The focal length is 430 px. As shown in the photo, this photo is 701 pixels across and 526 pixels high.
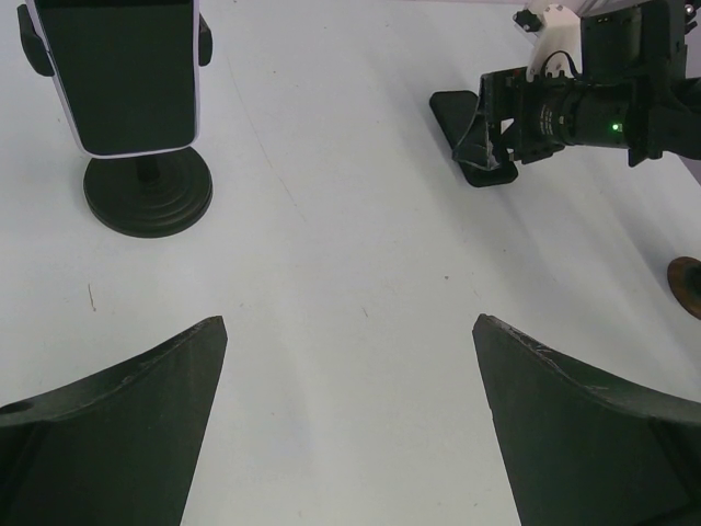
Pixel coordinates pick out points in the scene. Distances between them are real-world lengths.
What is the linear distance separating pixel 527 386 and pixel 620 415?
36 millimetres

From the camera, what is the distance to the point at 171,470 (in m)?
0.105

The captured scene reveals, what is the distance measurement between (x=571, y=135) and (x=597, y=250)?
7.97 inches

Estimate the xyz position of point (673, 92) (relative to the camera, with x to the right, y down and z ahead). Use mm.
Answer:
(253, -138, 337)

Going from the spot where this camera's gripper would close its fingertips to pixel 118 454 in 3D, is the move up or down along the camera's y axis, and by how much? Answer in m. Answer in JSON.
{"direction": "down", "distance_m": 0.019}

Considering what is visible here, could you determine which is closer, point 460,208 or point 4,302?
point 4,302

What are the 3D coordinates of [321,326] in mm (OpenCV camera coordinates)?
(-31, 56, 406)

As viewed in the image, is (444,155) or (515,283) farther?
(444,155)

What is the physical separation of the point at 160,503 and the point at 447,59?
0.677 meters

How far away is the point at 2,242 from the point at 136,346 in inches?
5.72

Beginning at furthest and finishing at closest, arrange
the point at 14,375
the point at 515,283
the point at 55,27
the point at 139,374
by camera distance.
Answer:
the point at 515,283 > the point at 14,375 > the point at 55,27 > the point at 139,374

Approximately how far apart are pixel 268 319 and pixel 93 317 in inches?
5.69

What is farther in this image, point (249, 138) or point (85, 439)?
point (249, 138)

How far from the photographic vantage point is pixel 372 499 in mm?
353

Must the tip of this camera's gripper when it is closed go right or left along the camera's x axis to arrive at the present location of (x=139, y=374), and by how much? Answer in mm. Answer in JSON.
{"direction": "left", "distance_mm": 45}

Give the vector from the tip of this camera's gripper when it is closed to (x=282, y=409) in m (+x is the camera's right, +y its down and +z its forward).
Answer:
(-0.060, 0.104, 0.214)

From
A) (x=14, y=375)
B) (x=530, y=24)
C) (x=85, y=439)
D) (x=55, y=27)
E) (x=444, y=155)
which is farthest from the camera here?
(x=444, y=155)

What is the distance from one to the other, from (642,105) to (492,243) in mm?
203

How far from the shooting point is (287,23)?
0.577 meters

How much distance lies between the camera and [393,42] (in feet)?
2.040

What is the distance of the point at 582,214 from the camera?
57.4 centimetres

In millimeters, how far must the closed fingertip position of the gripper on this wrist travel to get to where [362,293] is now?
284

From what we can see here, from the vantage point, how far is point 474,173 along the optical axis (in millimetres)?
538

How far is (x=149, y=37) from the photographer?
0.229 meters

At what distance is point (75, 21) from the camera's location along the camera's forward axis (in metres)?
0.209

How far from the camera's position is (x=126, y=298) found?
36.7cm

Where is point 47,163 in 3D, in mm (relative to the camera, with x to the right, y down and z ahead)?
(-289, -97, 400)
